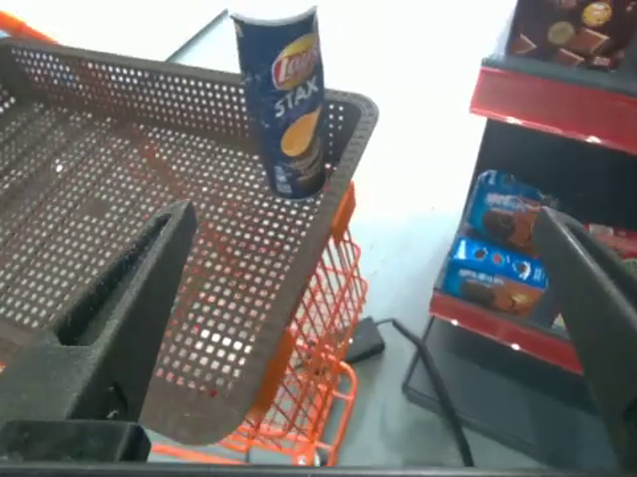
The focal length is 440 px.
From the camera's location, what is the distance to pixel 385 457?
3.079ft

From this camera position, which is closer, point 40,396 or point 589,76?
point 40,396

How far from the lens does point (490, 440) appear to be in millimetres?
945

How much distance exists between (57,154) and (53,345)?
1.816ft

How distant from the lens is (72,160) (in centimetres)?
53.8

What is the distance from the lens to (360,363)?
1.087 m

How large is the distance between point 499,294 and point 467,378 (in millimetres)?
427

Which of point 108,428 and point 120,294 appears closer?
point 108,428

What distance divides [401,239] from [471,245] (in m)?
0.664

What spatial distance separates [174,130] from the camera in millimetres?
553

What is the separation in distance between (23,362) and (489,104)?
15.92 inches

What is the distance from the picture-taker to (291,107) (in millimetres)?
383

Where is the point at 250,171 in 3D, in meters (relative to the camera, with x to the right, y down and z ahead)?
(-0.077, -0.078, 0.507)

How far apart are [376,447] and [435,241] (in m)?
0.621

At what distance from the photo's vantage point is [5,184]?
20.45 inches

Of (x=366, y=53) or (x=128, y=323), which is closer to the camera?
(x=128, y=323)

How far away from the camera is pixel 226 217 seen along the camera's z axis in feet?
1.548

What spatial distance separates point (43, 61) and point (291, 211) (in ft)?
1.253

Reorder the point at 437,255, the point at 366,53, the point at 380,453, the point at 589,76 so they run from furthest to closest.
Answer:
the point at 366,53 → the point at 437,255 → the point at 380,453 → the point at 589,76

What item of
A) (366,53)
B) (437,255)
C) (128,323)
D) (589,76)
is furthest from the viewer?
(366,53)

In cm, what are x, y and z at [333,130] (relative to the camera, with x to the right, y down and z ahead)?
(1.8, -11.8, 47.8)

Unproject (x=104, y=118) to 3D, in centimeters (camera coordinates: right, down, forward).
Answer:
(-28.0, -15.8, 58.0)

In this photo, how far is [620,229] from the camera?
638 millimetres
